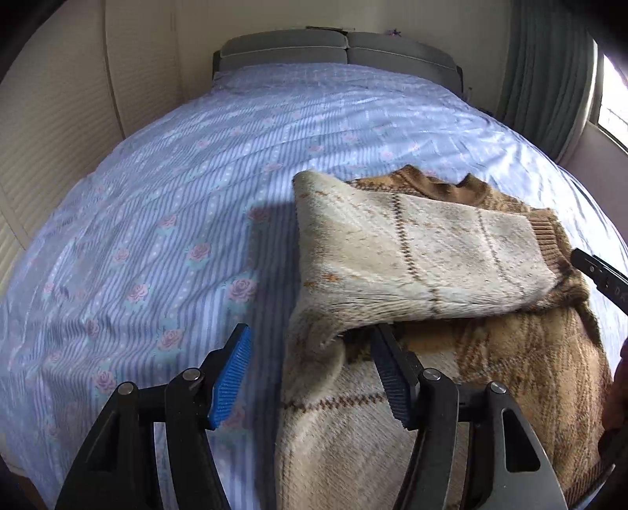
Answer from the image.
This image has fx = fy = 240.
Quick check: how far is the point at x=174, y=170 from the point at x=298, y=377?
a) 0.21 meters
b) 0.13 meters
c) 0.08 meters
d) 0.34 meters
d) 0.34 meters
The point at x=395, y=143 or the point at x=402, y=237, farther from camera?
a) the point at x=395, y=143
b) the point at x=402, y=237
a) the point at x=395, y=143
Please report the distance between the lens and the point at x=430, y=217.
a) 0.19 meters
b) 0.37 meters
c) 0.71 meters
a) 0.19 meters
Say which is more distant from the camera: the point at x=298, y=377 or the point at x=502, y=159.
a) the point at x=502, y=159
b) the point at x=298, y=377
a) the point at x=502, y=159
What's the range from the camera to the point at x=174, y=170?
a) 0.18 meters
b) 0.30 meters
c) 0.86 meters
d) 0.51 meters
b) 0.30 meters
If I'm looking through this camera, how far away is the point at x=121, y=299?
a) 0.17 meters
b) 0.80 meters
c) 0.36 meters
a) 0.17 meters
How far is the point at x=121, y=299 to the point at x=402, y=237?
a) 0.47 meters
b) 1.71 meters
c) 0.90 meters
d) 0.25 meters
d) 0.25 meters
